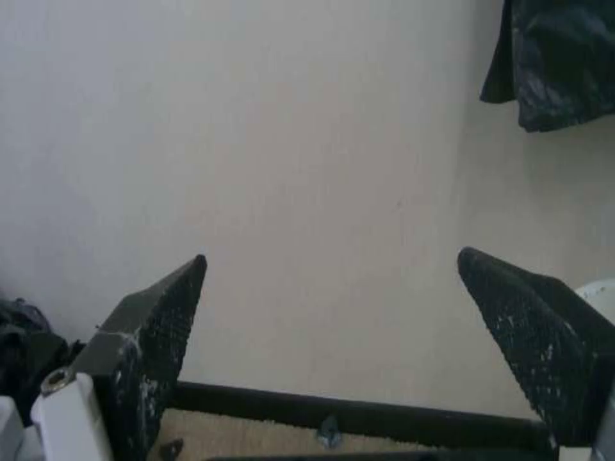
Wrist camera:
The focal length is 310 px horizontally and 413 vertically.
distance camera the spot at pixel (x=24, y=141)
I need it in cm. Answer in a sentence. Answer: It's about 52.5 cm away.
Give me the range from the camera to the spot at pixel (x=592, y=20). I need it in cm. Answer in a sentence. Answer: I'd estimate 28.5 cm.
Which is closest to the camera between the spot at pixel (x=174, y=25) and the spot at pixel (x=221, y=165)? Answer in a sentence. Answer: The spot at pixel (x=174, y=25) is in front.
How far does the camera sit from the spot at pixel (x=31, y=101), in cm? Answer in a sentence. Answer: The spot at pixel (x=31, y=101) sits about 49.8 cm away.
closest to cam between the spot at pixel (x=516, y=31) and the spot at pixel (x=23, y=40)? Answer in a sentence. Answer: The spot at pixel (x=516, y=31) is nearer the lens.
